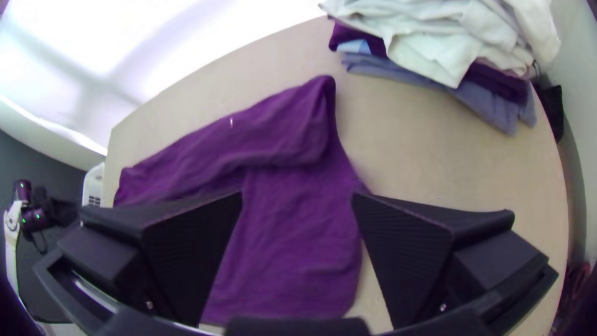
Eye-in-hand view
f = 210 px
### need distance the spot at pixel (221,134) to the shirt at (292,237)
Around 183 mm.

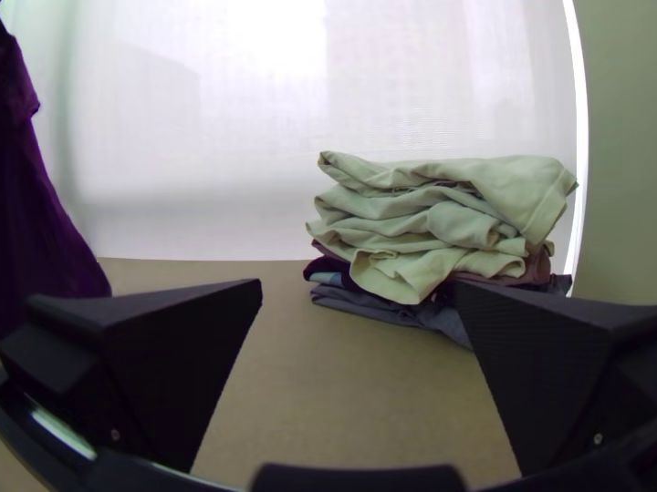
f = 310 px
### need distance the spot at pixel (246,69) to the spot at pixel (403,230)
Around 483 mm.

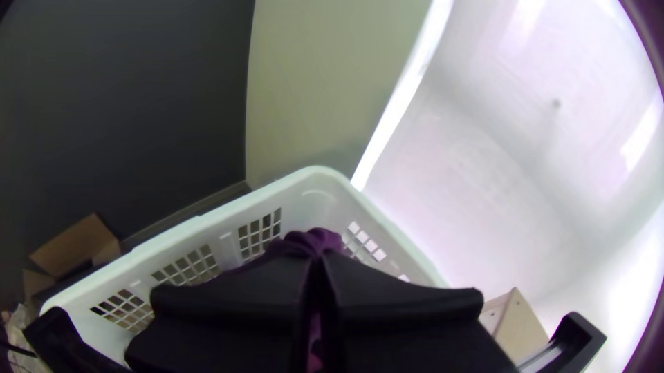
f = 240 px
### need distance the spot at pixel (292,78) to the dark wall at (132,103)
Around 515 mm.

